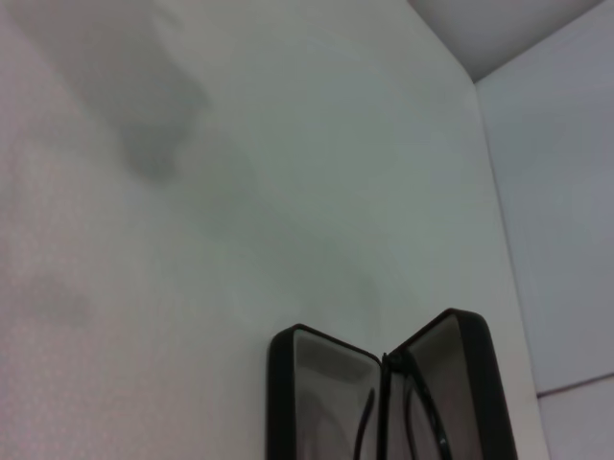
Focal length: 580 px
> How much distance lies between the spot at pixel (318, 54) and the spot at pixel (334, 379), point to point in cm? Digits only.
23.4
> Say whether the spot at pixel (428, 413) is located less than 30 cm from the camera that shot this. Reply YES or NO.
YES.
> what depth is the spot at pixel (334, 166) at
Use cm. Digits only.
36.1
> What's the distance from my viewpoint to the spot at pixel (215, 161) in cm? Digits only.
27.7
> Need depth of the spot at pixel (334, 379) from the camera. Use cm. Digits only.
27.0
